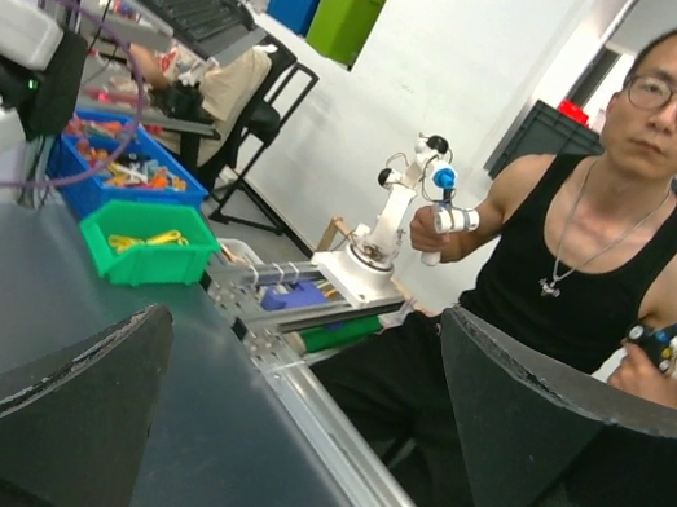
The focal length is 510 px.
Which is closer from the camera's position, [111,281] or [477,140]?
[111,281]

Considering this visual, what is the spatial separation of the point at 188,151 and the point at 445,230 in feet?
3.497

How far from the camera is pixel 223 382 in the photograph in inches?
27.18

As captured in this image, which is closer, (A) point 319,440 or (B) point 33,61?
(B) point 33,61

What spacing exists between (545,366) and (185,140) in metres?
1.610

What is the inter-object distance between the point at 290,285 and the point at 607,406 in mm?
901

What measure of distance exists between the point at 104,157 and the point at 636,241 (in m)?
0.888

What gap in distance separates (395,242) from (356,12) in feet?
6.394

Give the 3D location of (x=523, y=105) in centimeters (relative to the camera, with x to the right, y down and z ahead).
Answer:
(72.6, -58.2, 201.3)

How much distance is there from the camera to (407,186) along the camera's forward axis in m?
0.957

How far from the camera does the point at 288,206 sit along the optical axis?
9.545 ft

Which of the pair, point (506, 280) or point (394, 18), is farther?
point (394, 18)

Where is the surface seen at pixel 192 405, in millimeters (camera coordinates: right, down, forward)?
(-184, 191, 633)

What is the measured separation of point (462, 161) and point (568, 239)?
4.621 feet

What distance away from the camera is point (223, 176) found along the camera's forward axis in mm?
2725

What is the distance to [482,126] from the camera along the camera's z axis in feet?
6.995

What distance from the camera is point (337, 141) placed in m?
2.646

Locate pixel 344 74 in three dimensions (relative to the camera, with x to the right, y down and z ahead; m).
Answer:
(0.032, -0.910, 2.590)

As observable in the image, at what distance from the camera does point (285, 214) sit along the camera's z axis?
2.930m

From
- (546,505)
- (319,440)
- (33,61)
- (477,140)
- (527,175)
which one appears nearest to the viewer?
(546,505)

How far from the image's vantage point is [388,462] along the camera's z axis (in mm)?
909

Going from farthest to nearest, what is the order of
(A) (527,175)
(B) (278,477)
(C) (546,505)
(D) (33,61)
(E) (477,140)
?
(E) (477,140), (A) (527,175), (B) (278,477), (D) (33,61), (C) (546,505)

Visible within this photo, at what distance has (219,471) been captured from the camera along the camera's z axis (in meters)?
0.576
